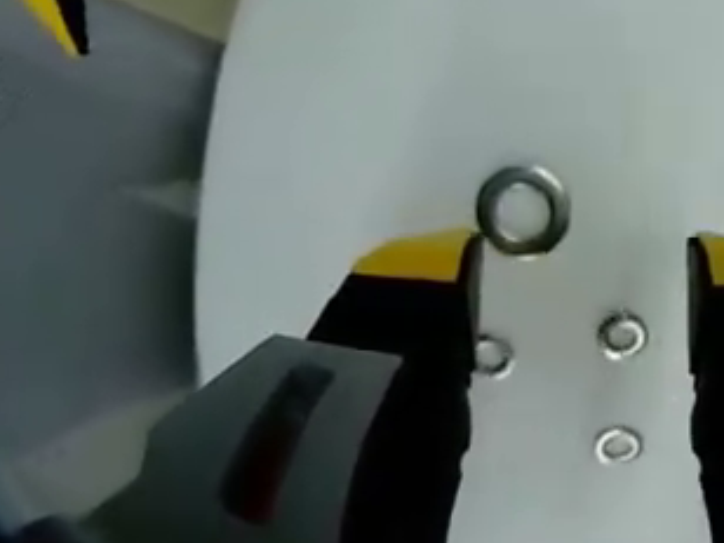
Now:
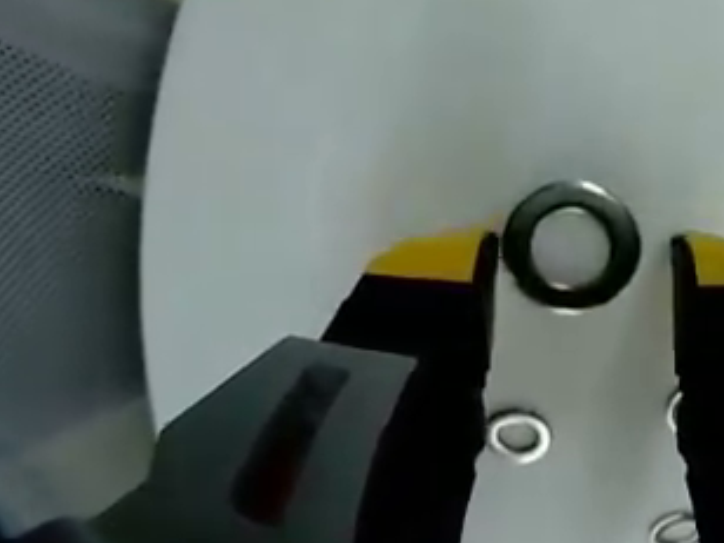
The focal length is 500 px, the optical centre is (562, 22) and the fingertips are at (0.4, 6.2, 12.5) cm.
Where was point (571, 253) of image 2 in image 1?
[522, 217]
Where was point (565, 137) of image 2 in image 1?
[518, 136]
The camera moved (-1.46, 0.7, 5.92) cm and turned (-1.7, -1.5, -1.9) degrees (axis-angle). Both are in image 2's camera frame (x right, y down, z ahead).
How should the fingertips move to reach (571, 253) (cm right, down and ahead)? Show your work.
In image 1: (522, 217)
Lens distortion: large, but it has little effect on this depth
Corrected for the turn = (522, 217) rotated by (1.7, 1.5, 1.9) degrees = (529, 199)
Shift in y = 199 - 253 = -54 px
Pixels from centre = 199 - 22 = 177 px
Depth = (focal length × move down - pixels from centre × move ahead) / shift = (500 × 0.7 - 177 × 5.92) / (-54) = (350 - 1047.84) / (-54) = -697.84 / (-54) = 12.9 cm
Right of the camera ≈ 0.3 cm
Down from the camera ≈ 6.5 cm
Offset = (right, down, depth) - fingertips = (0.3, 6.5, 12.9) - (0.4, 6.2, 12.5) = (-0.1, 0.3, 0.4) cm
Between the fingers? yes
